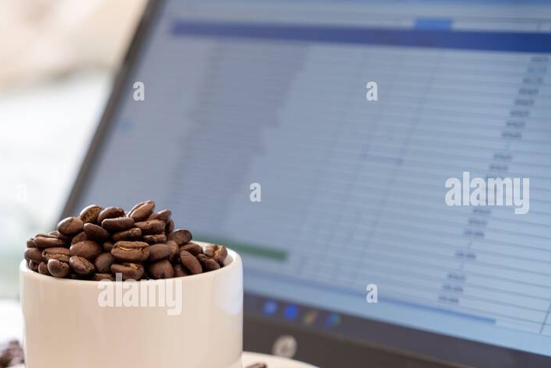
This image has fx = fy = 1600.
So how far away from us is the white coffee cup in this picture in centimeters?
48.0 cm

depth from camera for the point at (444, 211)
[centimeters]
57.9 cm

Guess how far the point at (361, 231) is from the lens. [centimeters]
60.5 cm

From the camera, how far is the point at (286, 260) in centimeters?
63.1 cm

